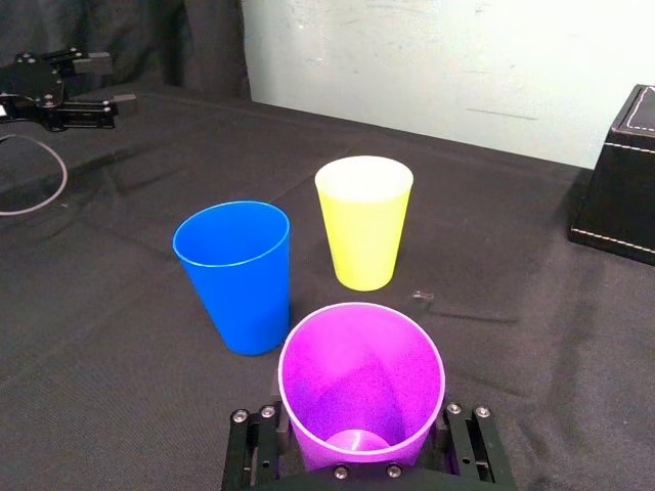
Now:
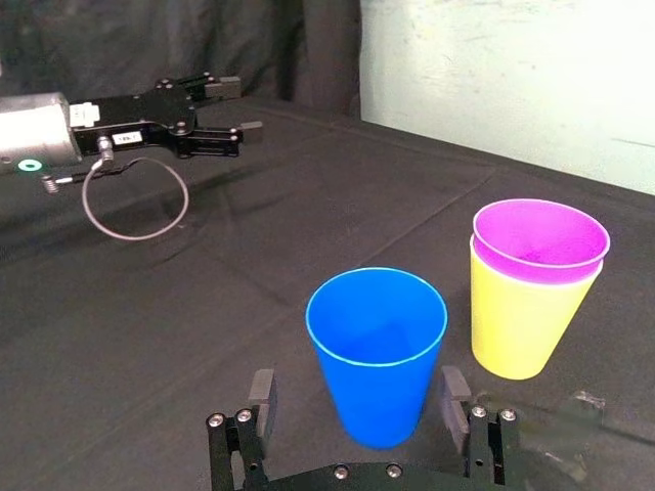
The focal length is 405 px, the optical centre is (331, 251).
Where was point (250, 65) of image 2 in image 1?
[131, 50]
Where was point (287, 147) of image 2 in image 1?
[174, 128]
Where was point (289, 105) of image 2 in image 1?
[176, 90]
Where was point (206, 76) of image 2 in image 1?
[73, 51]
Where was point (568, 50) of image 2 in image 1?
[426, 32]
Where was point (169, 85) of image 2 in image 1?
[31, 59]
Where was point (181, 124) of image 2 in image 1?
[48, 96]
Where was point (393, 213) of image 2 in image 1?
[274, 177]
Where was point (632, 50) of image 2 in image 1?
[473, 32]
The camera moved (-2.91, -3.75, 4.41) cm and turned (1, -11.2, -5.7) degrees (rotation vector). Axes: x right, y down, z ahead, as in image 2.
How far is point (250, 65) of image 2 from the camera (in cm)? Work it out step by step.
In image 1: (131, 50)
Lens distortion: small
Corrected for the turn = (131, 50) rotated by (-1, 11.2, 5.7) degrees = (241, 58)
Shift in x = 241 - 250 = -9 px, too small to triangulate
Depth: about 80.7 cm
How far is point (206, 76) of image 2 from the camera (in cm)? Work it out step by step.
In image 1: (73, 51)
Lens distortion: small
Corrected for the turn = (73, 51) rotated by (-1, 11.2, 5.7) degrees = (192, 59)
Shift in y = 59 - 76 = -17 px
Pixels from centre = 59 - 251 = -192 px
Depth = (focal length * move down - pixels from centre * move ahead) / shift = (405 * (-3.75) - (-192) * 4.41) / (-17) = (-1518.75 - (-846.72)) / (-17) = -672.03 / (-17) = 39.5 cm
